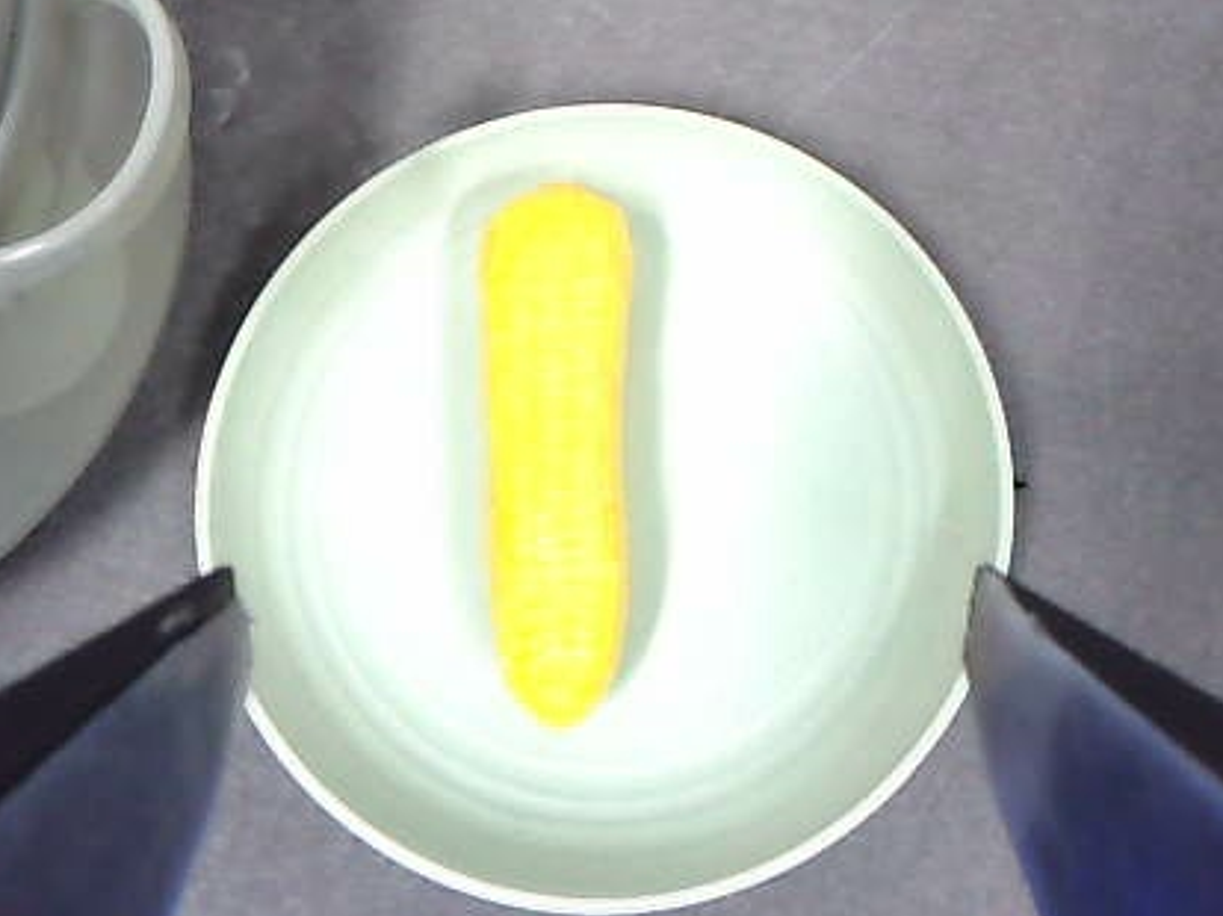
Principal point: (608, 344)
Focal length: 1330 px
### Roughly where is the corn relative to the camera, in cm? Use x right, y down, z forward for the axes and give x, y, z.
(-1.3, 2.7, 31.6)

